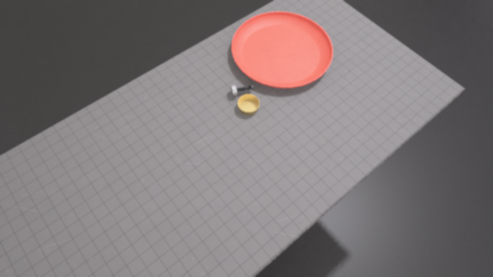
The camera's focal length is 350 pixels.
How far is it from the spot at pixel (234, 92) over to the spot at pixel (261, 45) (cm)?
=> 19.1
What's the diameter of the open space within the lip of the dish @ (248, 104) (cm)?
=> 5.2
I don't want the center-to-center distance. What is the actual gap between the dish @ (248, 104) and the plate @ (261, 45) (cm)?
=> 4.0
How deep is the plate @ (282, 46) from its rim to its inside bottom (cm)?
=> 2.3
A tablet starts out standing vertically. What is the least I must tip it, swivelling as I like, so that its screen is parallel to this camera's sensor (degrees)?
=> 61
